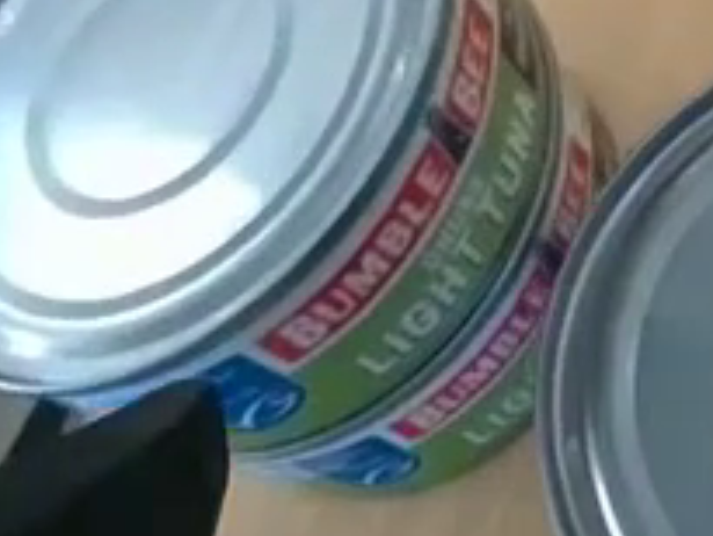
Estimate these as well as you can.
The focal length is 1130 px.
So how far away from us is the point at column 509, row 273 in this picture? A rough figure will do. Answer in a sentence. The camera depth at the point at column 509, row 273 is 137 mm.
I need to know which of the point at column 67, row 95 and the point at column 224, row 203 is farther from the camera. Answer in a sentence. Of the pair the point at column 67, row 95 and the point at column 224, row 203, the one farther out is the point at column 67, row 95.
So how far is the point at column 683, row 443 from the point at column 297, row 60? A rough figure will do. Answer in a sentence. In the real scene, the point at column 683, row 443 and the point at column 297, row 60 are separated by 58 mm, point to point.
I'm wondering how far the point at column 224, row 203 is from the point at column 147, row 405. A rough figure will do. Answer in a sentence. The straight-line distance between the point at column 147, row 405 and the point at column 224, row 203 is 26 mm.
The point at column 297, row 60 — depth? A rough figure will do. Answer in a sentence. Along the camera's viewing axis, the point at column 297, row 60 is 124 mm out.
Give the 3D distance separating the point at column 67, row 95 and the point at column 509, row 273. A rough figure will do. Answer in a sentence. distance from the point at column 67, row 95 to the point at column 509, row 273 is roughly 57 mm
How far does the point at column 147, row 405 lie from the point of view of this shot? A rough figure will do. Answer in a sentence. The point at column 147, row 405 sits 103 mm from the camera.
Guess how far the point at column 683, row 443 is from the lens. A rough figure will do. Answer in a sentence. The distance between the lens and the point at column 683, row 443 is 112 mm.
